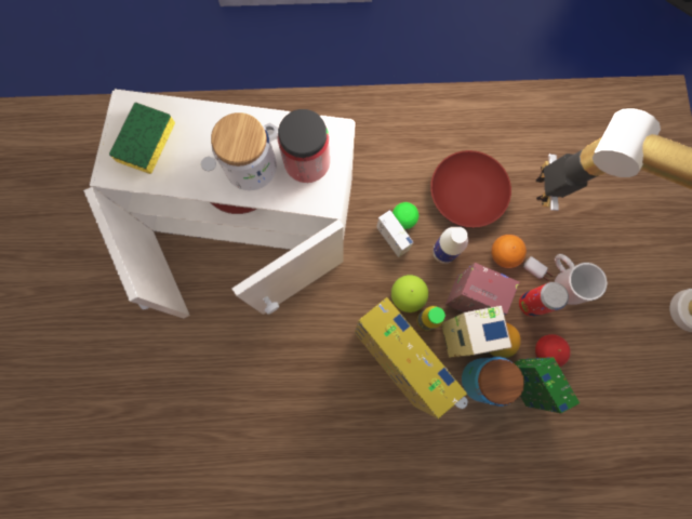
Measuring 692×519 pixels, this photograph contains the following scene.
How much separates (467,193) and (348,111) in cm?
32.5

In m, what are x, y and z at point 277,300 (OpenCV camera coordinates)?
(-0.137, 0.081, 1.071)

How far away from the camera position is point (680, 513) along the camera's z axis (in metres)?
1.049

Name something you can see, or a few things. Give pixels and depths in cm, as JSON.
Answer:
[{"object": "box", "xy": [476, 332], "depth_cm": 90.3}, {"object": "sponge", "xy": [142, 137], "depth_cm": 85.2}, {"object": "bottle", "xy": [430, 318], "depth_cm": 100.3}]

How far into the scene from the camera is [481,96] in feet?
4.016

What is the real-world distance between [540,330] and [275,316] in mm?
555

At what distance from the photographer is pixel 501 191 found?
1.154 meters

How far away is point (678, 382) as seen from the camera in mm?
1099

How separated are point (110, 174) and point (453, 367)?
741 mm

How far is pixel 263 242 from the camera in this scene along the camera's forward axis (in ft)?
3.761

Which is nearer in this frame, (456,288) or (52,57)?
(456,288)

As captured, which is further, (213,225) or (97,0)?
(97,0)

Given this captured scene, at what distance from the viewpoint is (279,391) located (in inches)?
42.89

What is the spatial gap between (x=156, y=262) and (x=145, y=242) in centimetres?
4.3

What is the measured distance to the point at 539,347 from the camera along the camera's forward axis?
1070 mm

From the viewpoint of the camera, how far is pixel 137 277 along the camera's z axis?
882mm

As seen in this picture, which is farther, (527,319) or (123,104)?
(527,319)

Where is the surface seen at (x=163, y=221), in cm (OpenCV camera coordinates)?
(-39.3, -8.3, 115.4)
